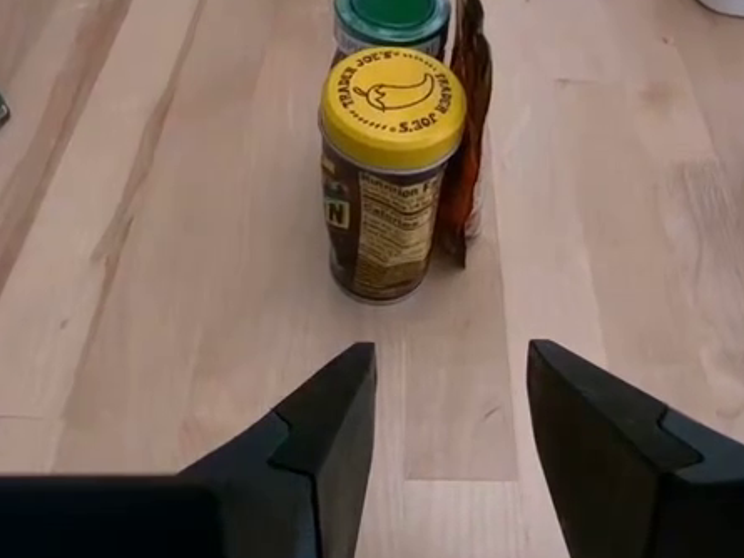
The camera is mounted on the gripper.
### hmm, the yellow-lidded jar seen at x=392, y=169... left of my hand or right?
Left

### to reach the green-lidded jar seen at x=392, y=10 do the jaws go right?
No

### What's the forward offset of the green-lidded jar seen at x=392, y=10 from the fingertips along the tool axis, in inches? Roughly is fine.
Approximately 5 in

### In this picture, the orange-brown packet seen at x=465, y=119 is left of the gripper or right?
Right

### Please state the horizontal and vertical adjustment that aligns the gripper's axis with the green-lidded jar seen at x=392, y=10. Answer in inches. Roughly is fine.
Left: 1 in, then up: 3 in

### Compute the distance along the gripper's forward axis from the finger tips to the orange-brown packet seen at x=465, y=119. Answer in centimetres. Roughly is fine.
Approximately 9 cm

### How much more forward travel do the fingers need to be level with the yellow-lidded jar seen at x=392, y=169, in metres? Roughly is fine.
Approximately 0.08 m

